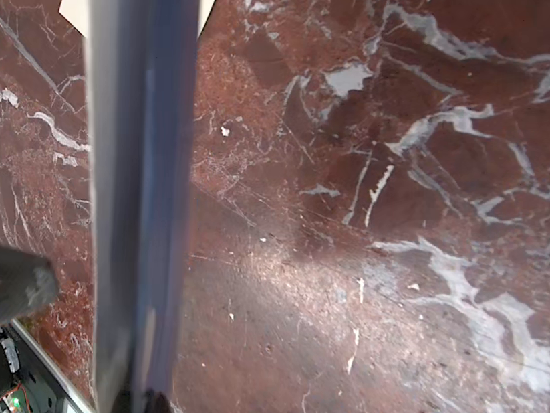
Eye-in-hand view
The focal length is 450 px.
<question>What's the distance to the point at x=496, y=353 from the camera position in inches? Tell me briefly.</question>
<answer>The camera is separated from the point at x=496, y=353 by 9.6 inches.</answer>
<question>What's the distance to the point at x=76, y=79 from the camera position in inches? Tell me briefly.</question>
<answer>The camera is separated from the point at x=76, y=79 by 13.5 inches.</answer>
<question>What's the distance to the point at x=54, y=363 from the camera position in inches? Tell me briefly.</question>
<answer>The camera is separated from the point at x=54, y=363 by 17.4 inches.</answer>
